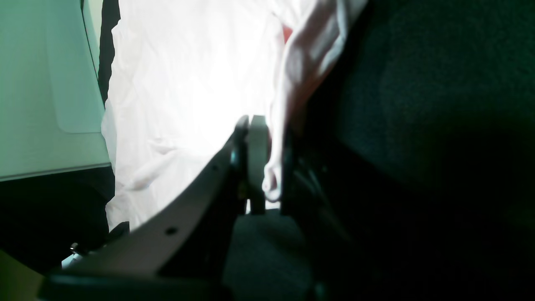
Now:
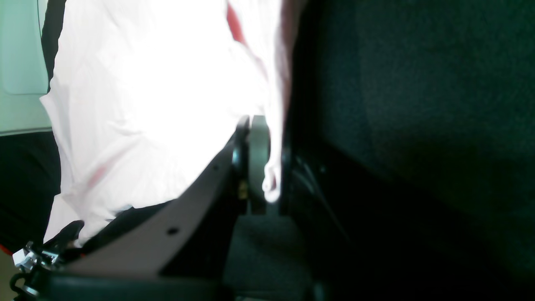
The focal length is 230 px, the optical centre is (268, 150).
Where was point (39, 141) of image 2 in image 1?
[99, 175]
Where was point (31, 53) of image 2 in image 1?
[90, 96]
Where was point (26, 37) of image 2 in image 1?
[86, 82]
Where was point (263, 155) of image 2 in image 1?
moved
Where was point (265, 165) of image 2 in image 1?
moved
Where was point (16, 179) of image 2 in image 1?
[75, 211]
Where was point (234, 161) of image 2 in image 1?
on the gripper
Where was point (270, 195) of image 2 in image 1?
moved
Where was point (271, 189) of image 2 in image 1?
moved
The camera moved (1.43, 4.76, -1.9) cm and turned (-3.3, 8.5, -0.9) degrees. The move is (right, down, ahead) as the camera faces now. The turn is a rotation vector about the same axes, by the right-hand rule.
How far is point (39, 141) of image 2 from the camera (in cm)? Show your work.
Same point in image 1: (99, 175)
Lens distortion: small
With the camera's turn undone = (99, 175) rotated by (3.3, -8.5, 0.9) degrees = (40, 161)
Parallax in y = 161 - 141 = 20 px
Pixels from centre = 161 - 150 = 11 px
Depth = (focal length × move down - pixels from centre × move ahead) / parallax = (230 × 4.76 - 11 × (-1.9)) / 20 = (1094.8 - (-20.9)) / 20 = 1115.7 / 20 = 55.8 cm
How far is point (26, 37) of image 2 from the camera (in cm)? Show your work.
Same point in image 1: (86, 82)
Lens distortion: too large to triangulate
Depth ≈ 52.6 cm
